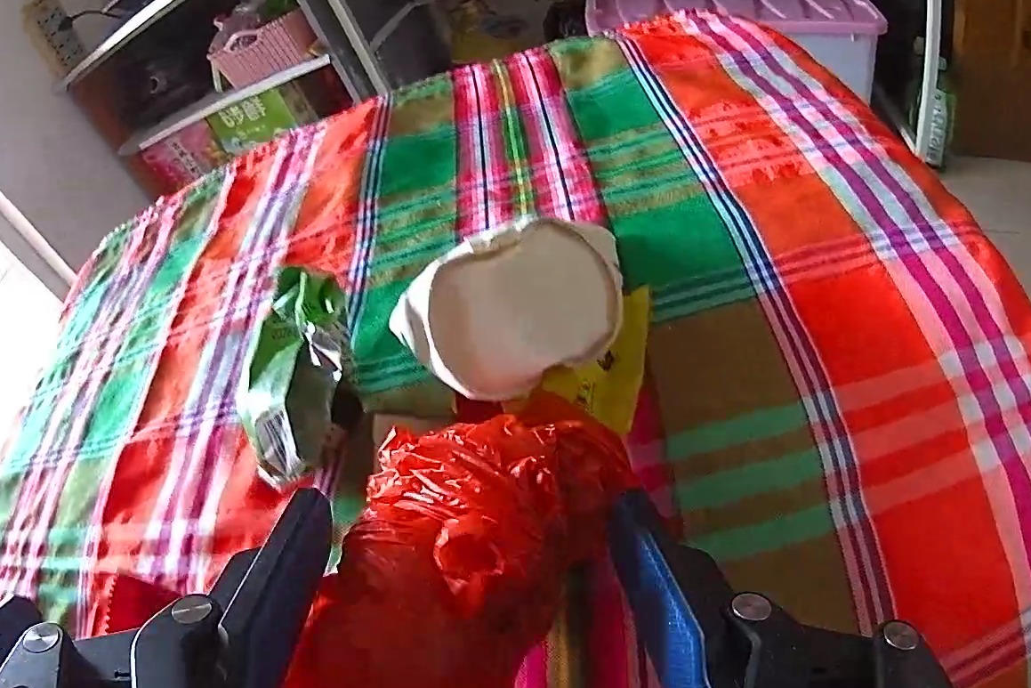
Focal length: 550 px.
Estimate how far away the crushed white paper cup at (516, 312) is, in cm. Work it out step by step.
Actual size ≈ 3.6 cm
Edges: (478, 235), (545, 370)
Apparent size = √((545 − 478)² + (370 − 235)²) = 151 px
Depth = focal length × actual size ÷ apparent size = 550 × 3.6 ÷ 151 = 13.1 cm
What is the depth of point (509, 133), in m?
0.28
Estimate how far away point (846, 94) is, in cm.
20.6
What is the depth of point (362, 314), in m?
0.23
